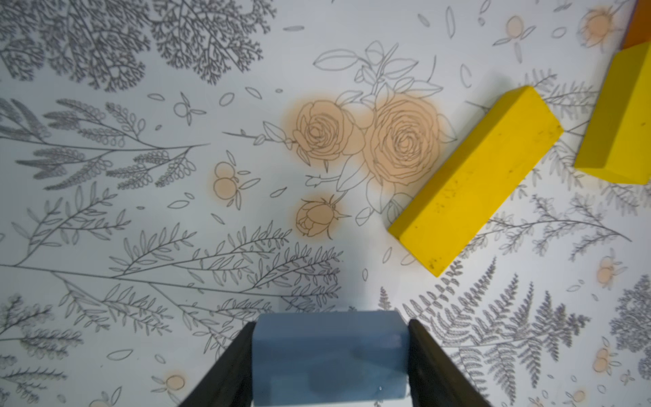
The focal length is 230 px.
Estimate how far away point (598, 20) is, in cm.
12.0
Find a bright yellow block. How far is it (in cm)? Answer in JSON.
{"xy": [455, 204], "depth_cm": 10.8}
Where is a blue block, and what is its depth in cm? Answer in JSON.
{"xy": [326, 356], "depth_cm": 8.3}
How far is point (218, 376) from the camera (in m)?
0.07
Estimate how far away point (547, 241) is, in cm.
13.4
